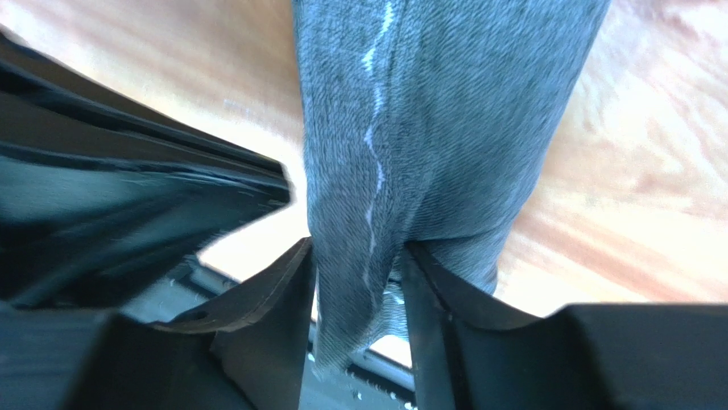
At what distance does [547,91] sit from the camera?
0.334 feet

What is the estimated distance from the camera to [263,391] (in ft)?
0.233

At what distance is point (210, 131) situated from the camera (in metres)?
0.167

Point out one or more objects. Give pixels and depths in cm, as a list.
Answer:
- napkin (427, 111): 10.5 cm

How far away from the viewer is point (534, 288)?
156 mm

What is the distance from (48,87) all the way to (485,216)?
4.97 inches

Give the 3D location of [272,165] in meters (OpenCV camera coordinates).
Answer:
(-0.031, -0.014, 0.130)

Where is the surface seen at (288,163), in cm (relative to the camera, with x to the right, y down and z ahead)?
(-3.1, -1.8, 16.2)

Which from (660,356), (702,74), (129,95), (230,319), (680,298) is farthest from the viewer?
(129,95)

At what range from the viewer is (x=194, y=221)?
0.114 metres

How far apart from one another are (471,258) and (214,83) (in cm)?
12.4

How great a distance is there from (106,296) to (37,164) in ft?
0.163

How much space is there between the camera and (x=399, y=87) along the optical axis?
101 millimetres

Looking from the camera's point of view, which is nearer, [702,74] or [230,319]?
[230,319]

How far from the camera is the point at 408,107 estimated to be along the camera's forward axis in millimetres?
104

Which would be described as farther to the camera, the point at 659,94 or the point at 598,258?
the point at 598,258

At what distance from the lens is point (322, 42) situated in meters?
0.104

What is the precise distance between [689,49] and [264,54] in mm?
129
